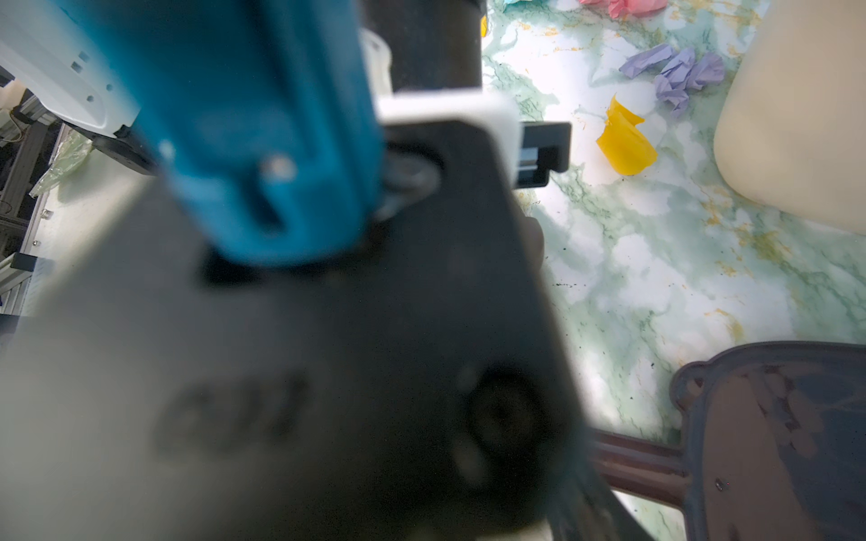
If a tag for the gripper must sit beside it facing the dark dustpan, should it go on the gripper's right or left side? Answer: right
To back off from the dark dustpan, should the gripper head right or left in the camera's view? Answer: left
